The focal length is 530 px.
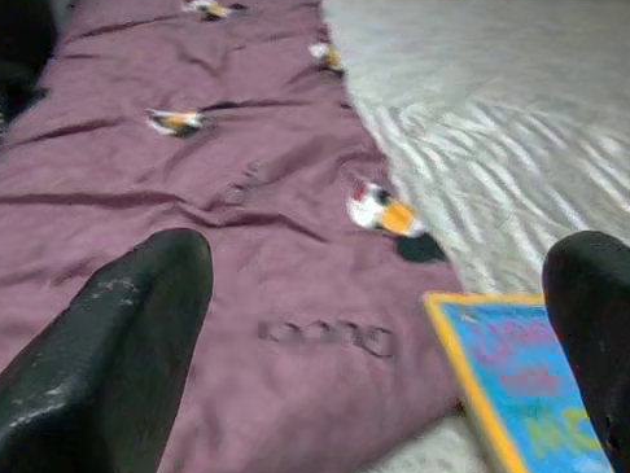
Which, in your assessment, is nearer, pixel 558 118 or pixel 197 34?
pixel 558 118

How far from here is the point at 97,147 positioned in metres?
0.65

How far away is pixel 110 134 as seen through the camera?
0.67 metres

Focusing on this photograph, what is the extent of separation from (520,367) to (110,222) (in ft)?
1.27

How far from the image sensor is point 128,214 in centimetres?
53.0

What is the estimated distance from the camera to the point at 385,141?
713 mm

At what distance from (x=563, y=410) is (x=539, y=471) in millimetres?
62

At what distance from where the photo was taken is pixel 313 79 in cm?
81.6

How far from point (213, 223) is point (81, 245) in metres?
0.12

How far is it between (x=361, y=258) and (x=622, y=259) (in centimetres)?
39.7

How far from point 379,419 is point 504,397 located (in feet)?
0.31

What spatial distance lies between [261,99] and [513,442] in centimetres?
56.6

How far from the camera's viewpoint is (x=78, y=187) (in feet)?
1.87

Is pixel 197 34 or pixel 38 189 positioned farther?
pixel 197 34

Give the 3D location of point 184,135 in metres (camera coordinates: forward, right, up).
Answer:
(0.666, -0.161, 0.125)

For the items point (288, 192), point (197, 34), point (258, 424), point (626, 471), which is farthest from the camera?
point (197, 34)

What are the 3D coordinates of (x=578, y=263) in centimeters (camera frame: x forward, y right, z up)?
(8.8, 4.5, -0.5)

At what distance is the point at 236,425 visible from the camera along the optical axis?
28.6cm

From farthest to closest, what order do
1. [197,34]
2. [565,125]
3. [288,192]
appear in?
[197,34] > [565,125] > [288,192]

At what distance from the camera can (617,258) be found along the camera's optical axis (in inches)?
3.23

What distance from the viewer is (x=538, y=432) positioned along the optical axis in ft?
1.10

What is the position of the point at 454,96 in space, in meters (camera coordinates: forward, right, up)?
(0.840, 0.224, 0.225)
